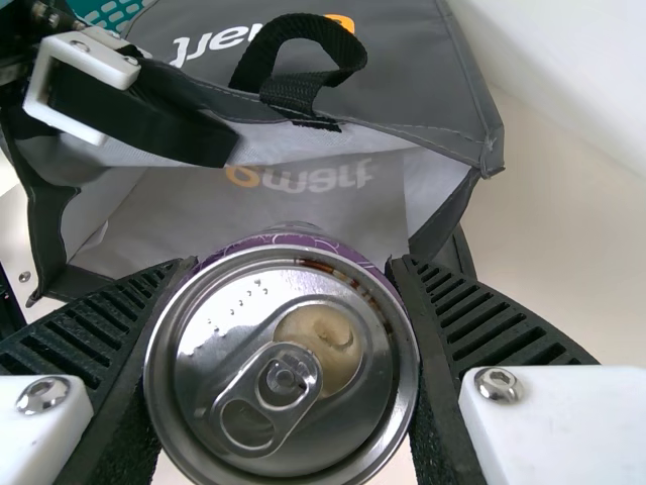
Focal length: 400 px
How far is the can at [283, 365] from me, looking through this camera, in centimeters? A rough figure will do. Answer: 8 centimeters
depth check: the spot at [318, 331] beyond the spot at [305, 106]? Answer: no
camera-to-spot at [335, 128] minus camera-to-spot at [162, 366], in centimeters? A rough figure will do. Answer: 14 centimeters
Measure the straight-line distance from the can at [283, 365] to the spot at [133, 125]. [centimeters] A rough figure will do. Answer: 16 centimeters
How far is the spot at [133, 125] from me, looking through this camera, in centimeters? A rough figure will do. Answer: 19 centimeters
